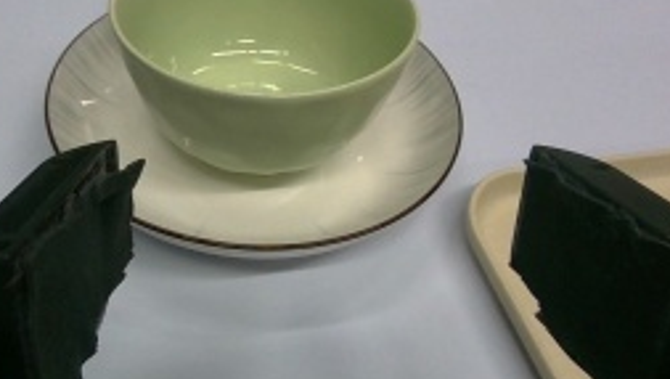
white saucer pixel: (x=107, y=96)
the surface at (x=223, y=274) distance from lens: 22 centimeters
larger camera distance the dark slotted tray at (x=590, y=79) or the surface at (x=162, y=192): no dark slotted tray in view
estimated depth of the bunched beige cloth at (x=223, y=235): no bunched beige cloth in view
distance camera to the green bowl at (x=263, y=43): 28 centimeters
